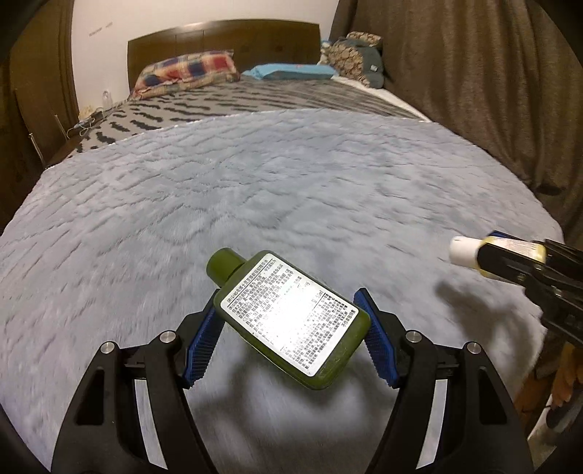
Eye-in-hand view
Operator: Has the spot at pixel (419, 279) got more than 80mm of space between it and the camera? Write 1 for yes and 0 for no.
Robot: 1
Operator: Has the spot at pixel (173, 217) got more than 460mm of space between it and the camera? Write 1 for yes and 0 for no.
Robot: 0
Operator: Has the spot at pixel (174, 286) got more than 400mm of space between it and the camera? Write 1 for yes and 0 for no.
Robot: 0
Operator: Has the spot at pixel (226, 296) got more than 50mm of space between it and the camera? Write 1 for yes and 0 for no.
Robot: 1
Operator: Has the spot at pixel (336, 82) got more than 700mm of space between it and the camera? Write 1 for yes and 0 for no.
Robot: 1
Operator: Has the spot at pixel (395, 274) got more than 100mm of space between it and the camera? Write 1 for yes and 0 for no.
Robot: 1
